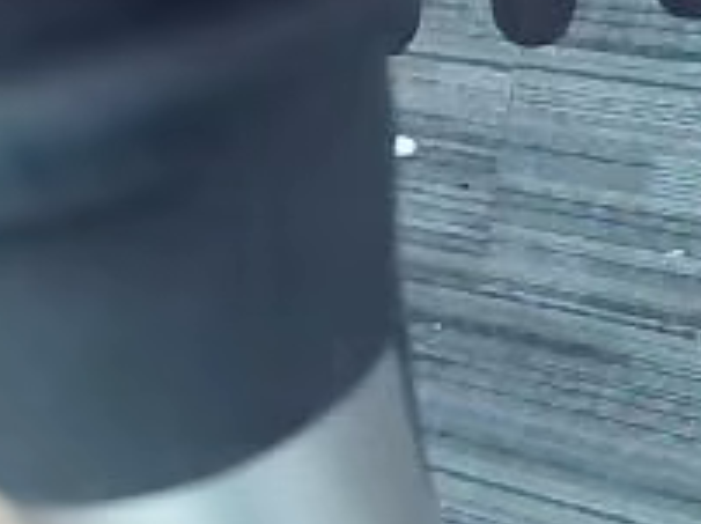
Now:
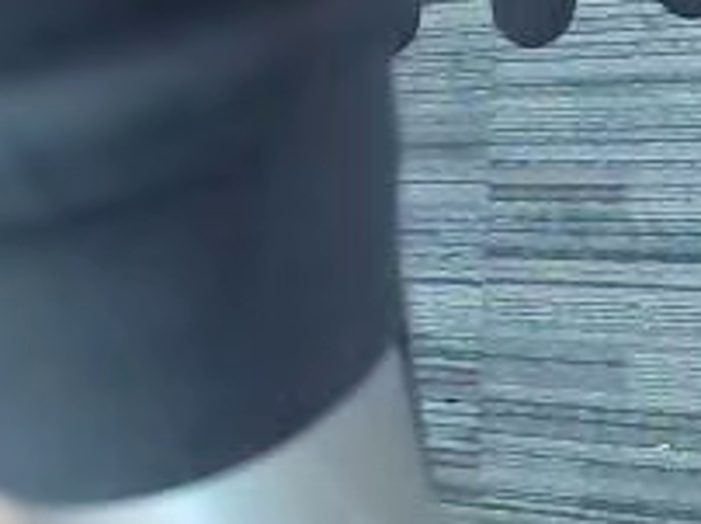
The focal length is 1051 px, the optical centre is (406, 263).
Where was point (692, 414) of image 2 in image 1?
out of view
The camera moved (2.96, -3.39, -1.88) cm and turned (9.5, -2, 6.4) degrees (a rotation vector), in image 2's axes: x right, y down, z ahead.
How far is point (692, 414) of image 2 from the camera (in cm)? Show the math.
In image 1: out of view, so can't triangulate
Estimated depth ~ 60.5 cm
